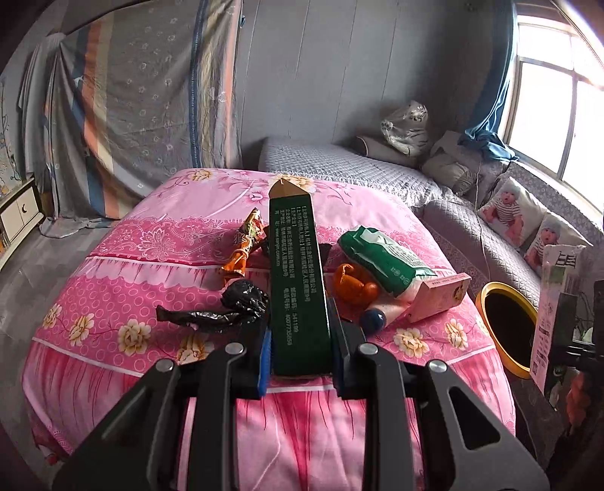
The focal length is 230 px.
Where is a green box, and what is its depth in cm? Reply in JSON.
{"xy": [298, 307], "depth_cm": 9.7}
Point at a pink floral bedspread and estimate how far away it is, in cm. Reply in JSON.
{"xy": [173, 239], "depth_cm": 35.9}
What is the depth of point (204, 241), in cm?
37.1
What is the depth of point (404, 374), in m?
0.07
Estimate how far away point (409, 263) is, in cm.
29.4
